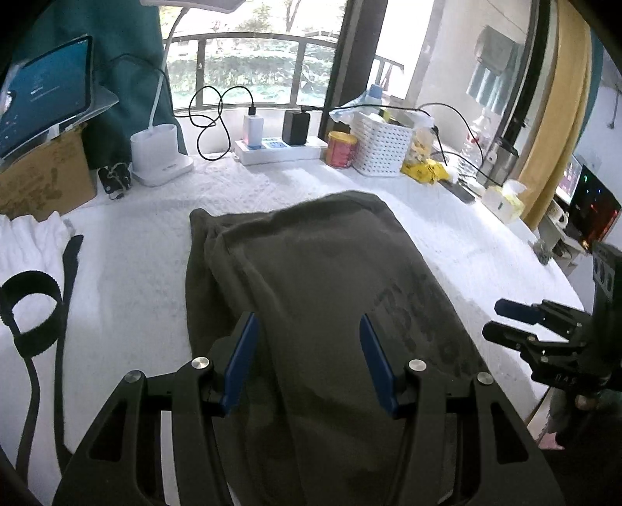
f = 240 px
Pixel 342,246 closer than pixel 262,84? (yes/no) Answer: yes
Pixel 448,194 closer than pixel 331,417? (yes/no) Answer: no
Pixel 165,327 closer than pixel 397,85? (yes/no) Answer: yes
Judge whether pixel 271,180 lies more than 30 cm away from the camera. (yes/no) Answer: yes
